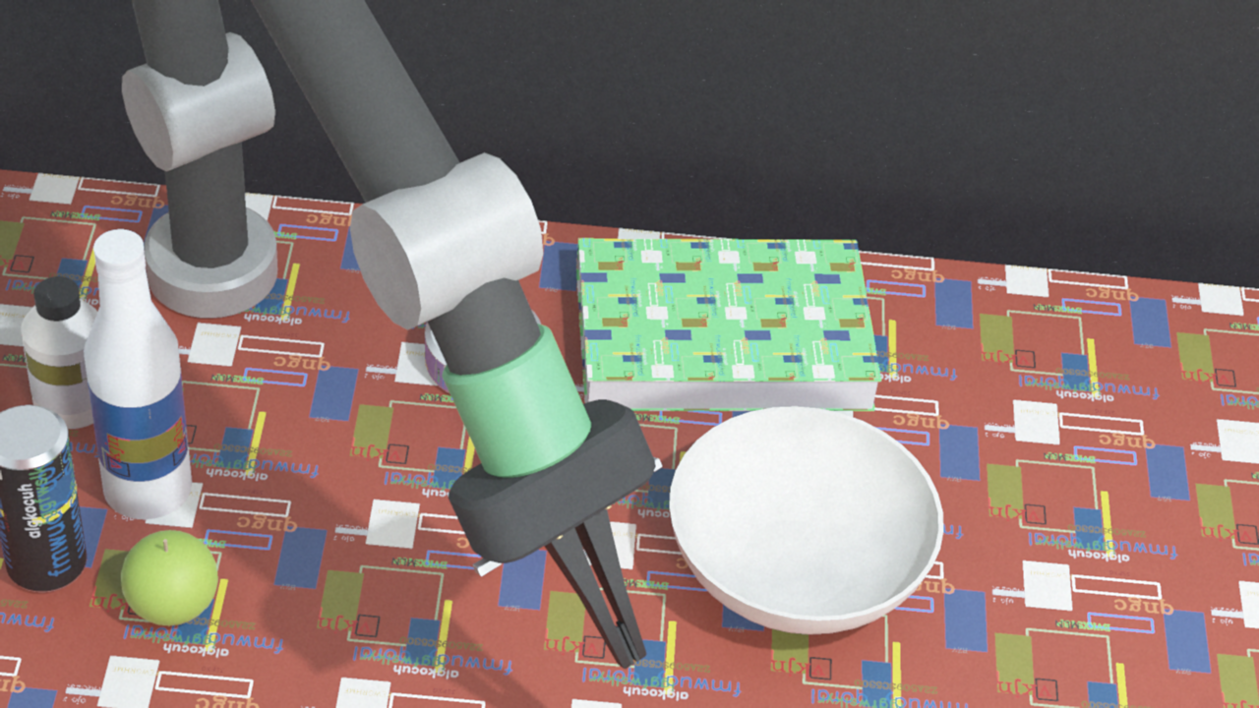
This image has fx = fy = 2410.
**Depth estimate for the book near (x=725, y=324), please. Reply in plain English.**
From the lens, the book near (x=725, y=324) is about 1.75 m away.

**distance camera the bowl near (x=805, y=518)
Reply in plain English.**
Measured from the camera, the bowl near (x=805, y=518) is 1.67 m away.

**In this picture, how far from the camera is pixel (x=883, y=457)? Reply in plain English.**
The depth of pixel (x=883, y=457) is 1.66 m.

